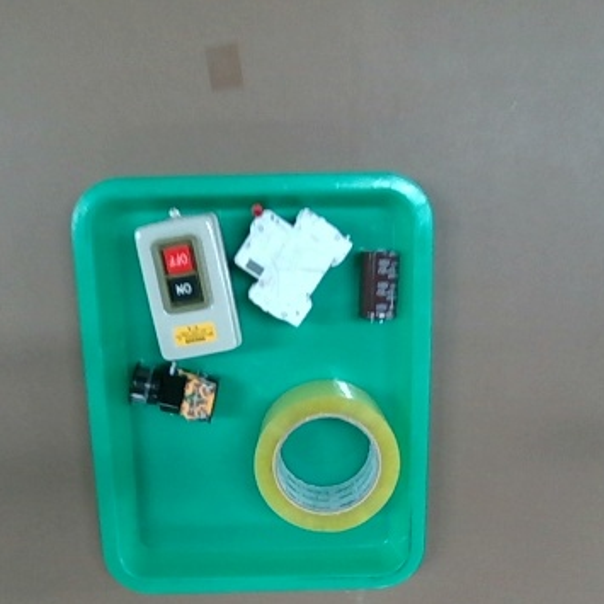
Is the statement that the tape outsizes the green tray at pixel [189, 524] in real life untrue?
[A] no
[B] yes
B

If the tape and the green tray at pixel [189, 524] were each laid flat in a case, which would need the shorter case, the tape or the green tray at pixel [189, 524]?
[A] the green tray
[B] the tape
B

Which half of the picture would contain the part of the green tray at pixel [189, 524], left or right, after a flip that keeps the left and right edges where they are?
[A] right
[B] left
B

